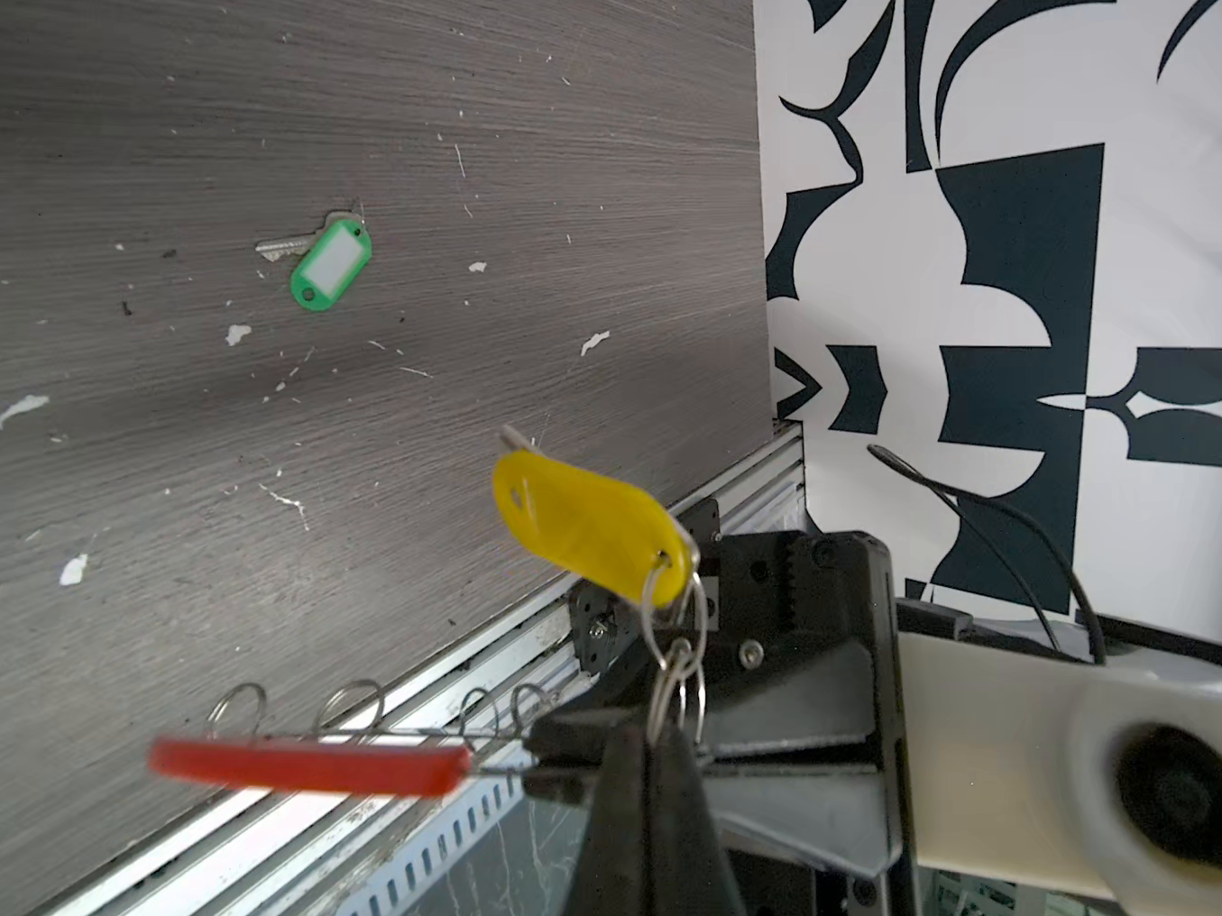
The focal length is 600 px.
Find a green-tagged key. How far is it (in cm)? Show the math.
Location: (329, 267)
Endpoints: (290, 277), (370, 243)
Span in pixels = √((370 - 290)² + (277 - 243)²) = 87 px
Physical span ≈ 4.1 cm
Depth = focal length · physical span / span in pixels = 600 · 4.1 / 87 = 28.3 cm
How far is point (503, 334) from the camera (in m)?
0.39
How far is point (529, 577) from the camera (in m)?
0.42
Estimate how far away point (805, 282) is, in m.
0.71
